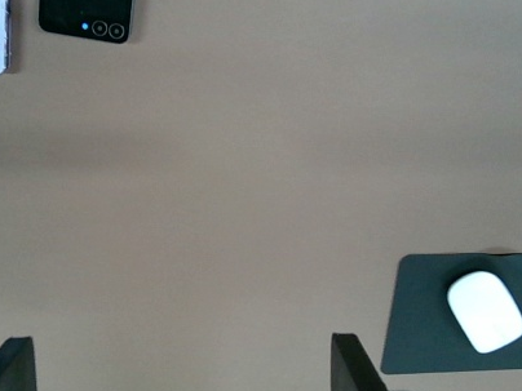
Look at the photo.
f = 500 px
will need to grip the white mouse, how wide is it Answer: 2.3 inches
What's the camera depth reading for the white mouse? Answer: 20.0 inches
